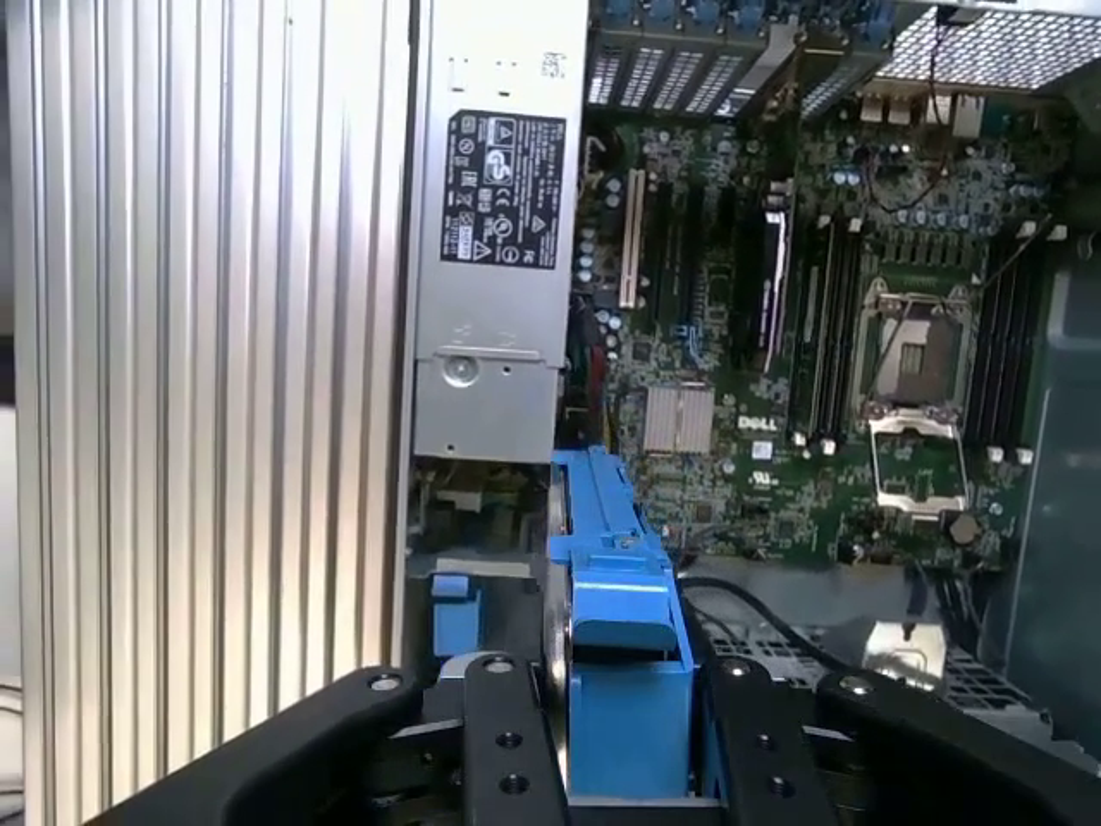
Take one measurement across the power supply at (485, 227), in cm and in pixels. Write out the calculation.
Physical size ≈ 6.9 cm
Opposite edges: (410, 223), (571, 232)
Size in the image = √((571 - 410)² + (232 - 223)²) = 161 px
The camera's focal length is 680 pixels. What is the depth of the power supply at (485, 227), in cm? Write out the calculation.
Distance from the camera = focal length · physical size / size in the image = 680 · 6.9 / 161 = 29.1 cm
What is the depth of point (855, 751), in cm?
11.0
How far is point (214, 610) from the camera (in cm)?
48.0
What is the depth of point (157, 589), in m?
0.475
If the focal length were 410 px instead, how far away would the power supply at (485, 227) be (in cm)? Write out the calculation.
Distance from the camera = focal length · physical size / size in the image = 410 · 6.9 / 161 = 17.6 cm
